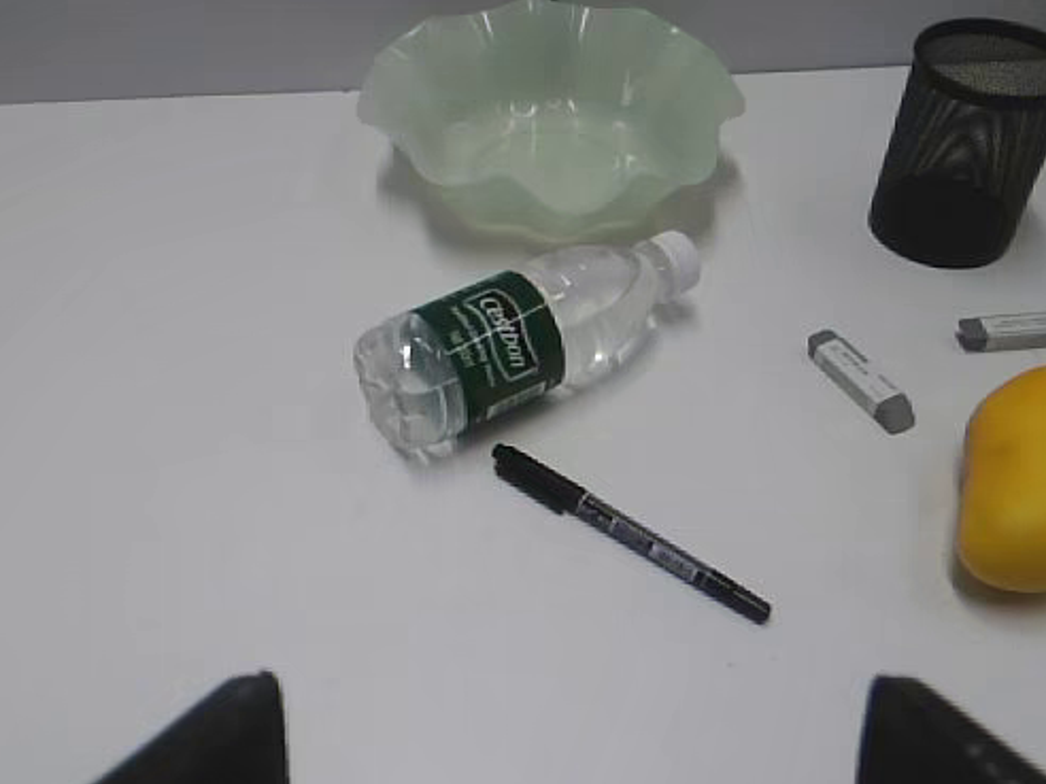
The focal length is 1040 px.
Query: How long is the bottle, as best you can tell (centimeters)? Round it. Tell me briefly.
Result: 17 centimeters, roughly.
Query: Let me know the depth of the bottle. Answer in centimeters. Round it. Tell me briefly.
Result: Roughly 45 centimeters.
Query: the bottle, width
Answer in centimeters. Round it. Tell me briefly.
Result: Just about 5 centimeters.
